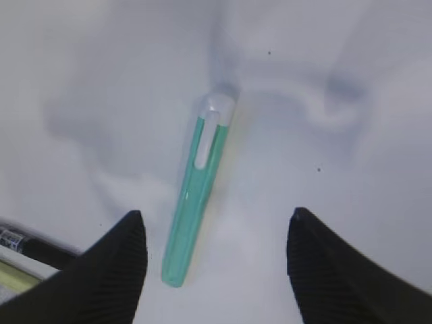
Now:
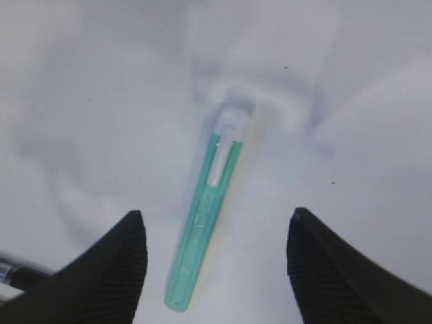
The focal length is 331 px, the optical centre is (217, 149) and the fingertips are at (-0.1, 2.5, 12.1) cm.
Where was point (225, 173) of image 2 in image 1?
[212, 156]
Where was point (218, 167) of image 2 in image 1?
[205, 150]
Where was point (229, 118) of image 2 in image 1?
[213, 104]
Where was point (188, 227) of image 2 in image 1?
[180, 207]
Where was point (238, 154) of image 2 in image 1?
[225, 138]
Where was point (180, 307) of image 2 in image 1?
[175, 283]
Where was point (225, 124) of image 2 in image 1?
[210, 109]
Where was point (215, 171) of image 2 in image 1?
[202, 154]
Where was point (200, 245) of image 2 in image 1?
[192, 224]
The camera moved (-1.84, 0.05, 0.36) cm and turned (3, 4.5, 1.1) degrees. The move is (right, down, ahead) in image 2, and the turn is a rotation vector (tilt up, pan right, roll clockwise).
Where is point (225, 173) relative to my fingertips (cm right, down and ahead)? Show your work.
Same point in image 1: (212, 156)
Lens distortion: small
Without the rotation = (212, 156) rotated by (-3, -4.5, -1.1) degrees = (186, 174)
Parallax in x = 186 - 225 = -39 px
Pixels from centre = 186 - 217 = -31 px
Depth = (focal length * move right - pixels from centre * move ahead) / parallax = (331 * (-1.84) - (-31) * 0.36) / (-39) = (-609.04 - (-11.16)) / (-39) = -597.88 / (-39) = 15.3 cm
Right of the camera = (x - centre x) * depth / focal length = (225 - 217) * 15.3 / 331 = 0.4 cm
Down from the camera = (y - centre y) * depth / focal length = (173 - 149) * 15.3 / 331 = 1.1 cm
Offset = (right, down, depth) - fingertips = (0.4, 1.1, 15.3) - (-0.1, 2.5, 12.1) = (0.5, -1.4, 3.2) cm
Between the fingers? no
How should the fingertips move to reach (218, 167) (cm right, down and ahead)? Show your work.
Same point in image 1: (205, 150)
Lens distortion: small
Without the rotation = (205, 150) rotated by (-3, -4.5, -1.1) degrees = (179, 168)
Parallax in x = 179 - 218 = -39 px
Pixels from centre = 179 - 217 = -38 px
Depth = (focal length * move right - pixels from centre * move ahead) / parallax = (331 * (-1.84) - (-38) * 0.36) / (-39) = (-609.04 - (-13.68)) / (-39) = -595.36 / (-39) = 15.3 cm
Right of the camera = (x - centre x) * depth / focal length = (218 - 217) * 15.3 / 331 = 0.0 cm
Down from the camera = (y - centre y) * depth / focal length = (167 - 149) * 15.3 / 331 = 0.8 cm
Offset = (right, down, depth) - fingertips = (0.0, 0.8, 15.3) - (-0.1, 2.5, 12.1) = (0.1, -1.7, 3.2) cm
Between the fingers? no
